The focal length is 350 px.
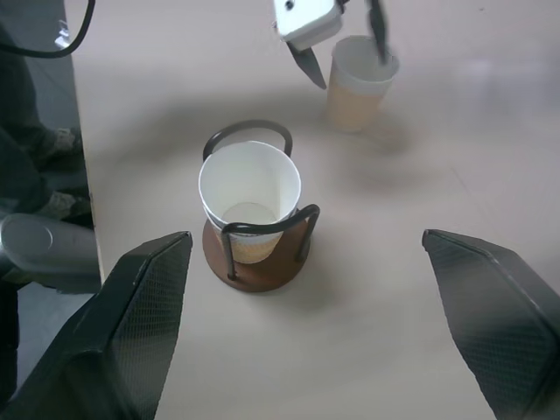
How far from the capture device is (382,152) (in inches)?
15.65

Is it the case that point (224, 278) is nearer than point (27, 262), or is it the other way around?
point (224, 278)

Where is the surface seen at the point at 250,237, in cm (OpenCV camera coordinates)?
(-1.7, 1.9, 23.8)

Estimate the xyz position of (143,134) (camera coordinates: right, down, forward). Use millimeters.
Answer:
(-147, -84, 382)

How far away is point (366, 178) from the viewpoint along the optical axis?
1.249 feet

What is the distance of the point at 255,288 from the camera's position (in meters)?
0.313

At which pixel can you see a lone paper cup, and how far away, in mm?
(357, 83), 338 mm

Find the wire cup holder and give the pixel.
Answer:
(265,276)

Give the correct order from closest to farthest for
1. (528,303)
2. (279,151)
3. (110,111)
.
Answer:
(528,303) < (279,151) < (110,111)

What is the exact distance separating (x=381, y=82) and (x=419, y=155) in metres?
0.111

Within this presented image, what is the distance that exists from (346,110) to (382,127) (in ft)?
0.202

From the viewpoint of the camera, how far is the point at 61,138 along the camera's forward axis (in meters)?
1.144

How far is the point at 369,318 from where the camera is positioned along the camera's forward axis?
31.4 cm

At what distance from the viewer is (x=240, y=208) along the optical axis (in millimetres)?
323

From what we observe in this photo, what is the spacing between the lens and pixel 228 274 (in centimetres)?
30.4

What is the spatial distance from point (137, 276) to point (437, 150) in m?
0.409

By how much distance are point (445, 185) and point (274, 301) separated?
0.764 ft

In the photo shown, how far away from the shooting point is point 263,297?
315mm

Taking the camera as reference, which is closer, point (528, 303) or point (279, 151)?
point (528, 303)
